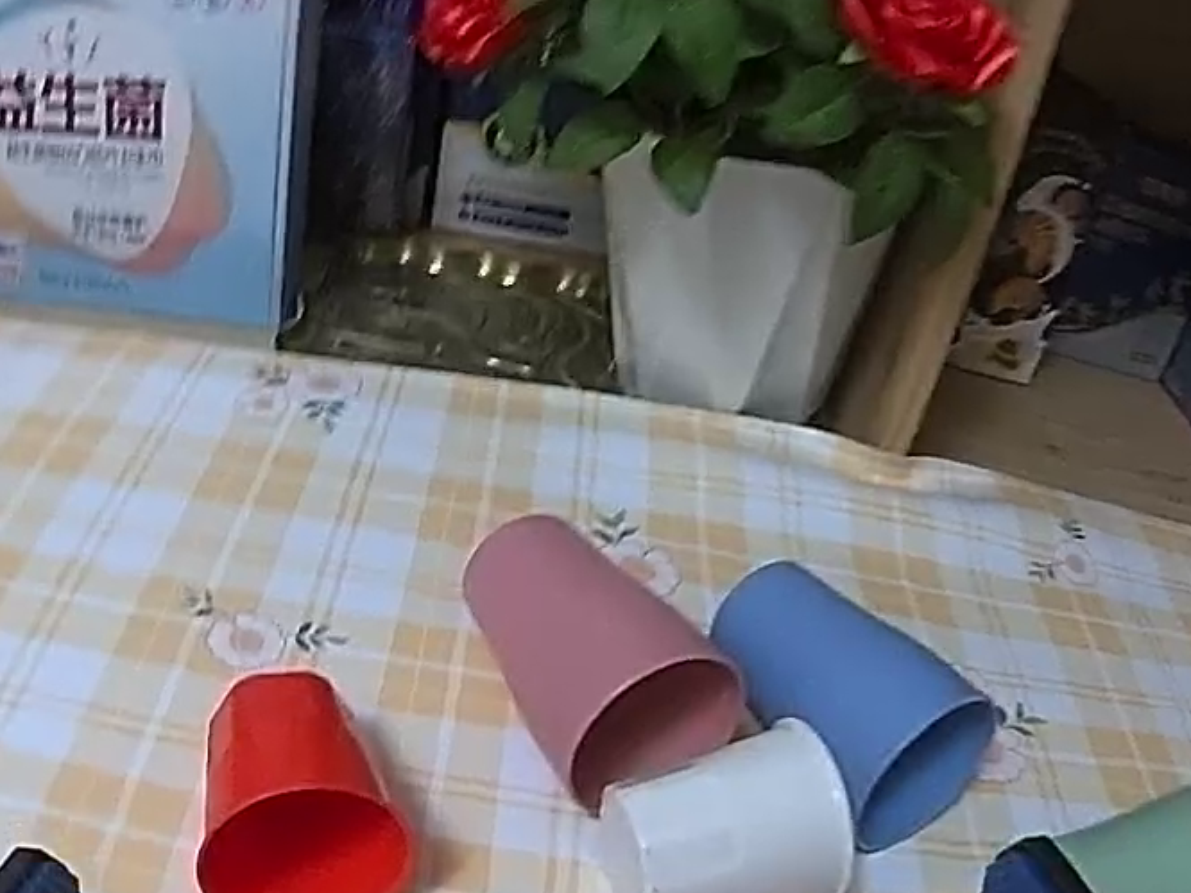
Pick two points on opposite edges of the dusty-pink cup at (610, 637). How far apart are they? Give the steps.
Physical span ≈ 6.1 cm
Opposite edges: (515, 699), (664, 603)
Span in the image = √((664 − 515)² + (699 − 603)²) = 177 px
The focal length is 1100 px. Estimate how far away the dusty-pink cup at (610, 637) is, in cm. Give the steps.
Distance = focal length × physical span / span in the image = 1100 × 6.1 / 177 = 37.9 cm
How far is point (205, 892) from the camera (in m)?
0.31
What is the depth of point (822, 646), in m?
0.39
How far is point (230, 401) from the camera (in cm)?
54.8
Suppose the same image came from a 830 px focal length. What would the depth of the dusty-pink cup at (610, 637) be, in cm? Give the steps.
Distance = focal length × physical span / span in the image = 830 × 6.1 / 177 = 28.6 cm
